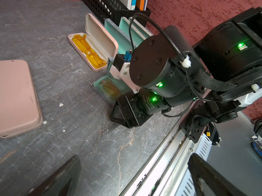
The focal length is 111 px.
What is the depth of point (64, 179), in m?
0.07
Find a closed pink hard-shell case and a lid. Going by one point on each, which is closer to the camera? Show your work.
Closed pink hard-shell case: at (11, 96), depth ≈ 21.9 cm
Lid: at (110, 67), depth ≈ 25.8 cm
Depths: 21.9 < 25.8
Answer: closed pink hard-shell case
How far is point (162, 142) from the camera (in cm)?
32.6
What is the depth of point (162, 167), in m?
0.29
